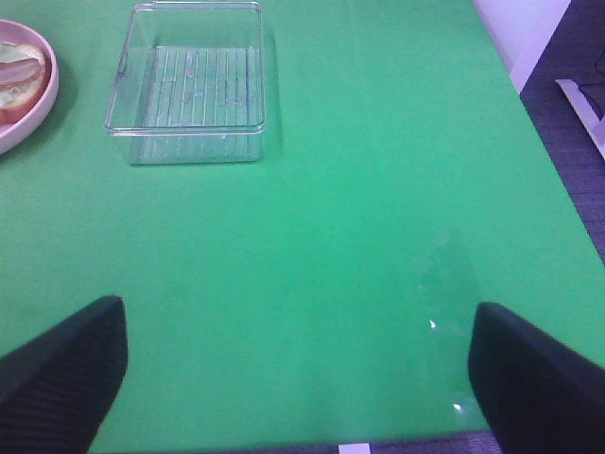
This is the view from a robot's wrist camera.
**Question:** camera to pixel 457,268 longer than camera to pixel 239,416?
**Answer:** yes

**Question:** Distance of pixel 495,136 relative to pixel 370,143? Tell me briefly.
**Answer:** That's roughly 0.126 metres.

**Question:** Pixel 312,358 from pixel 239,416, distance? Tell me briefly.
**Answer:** Just about 0.061 metres.

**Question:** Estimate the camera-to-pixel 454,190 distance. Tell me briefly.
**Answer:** Estimated at 0.426 metres.

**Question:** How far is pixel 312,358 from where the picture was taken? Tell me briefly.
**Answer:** It's 0.332 metres away.

